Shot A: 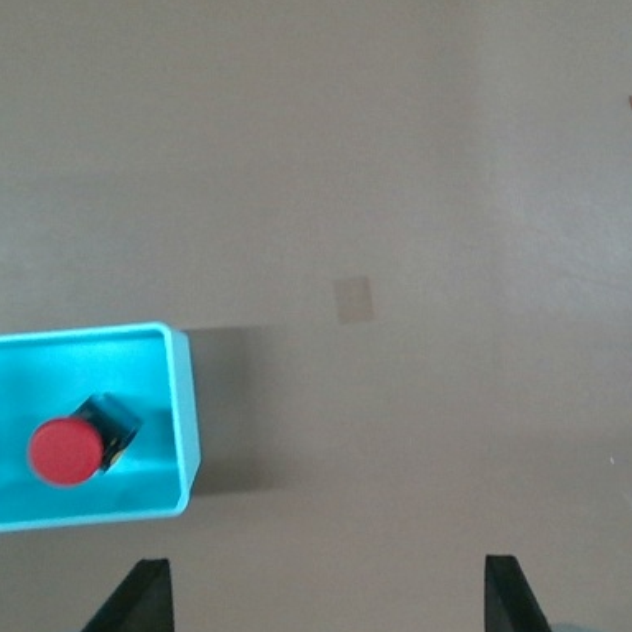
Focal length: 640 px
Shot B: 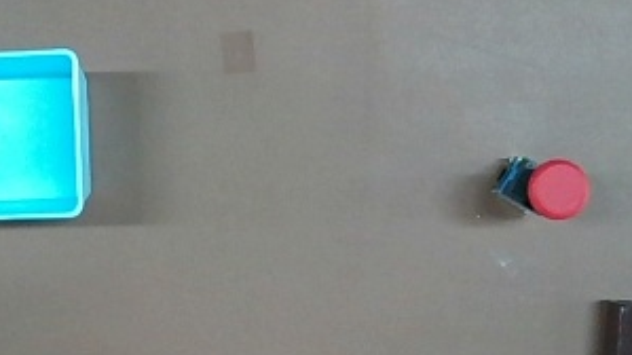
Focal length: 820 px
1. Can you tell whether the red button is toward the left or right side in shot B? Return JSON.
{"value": "right"}
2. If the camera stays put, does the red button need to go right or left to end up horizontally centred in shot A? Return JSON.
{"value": "right"}
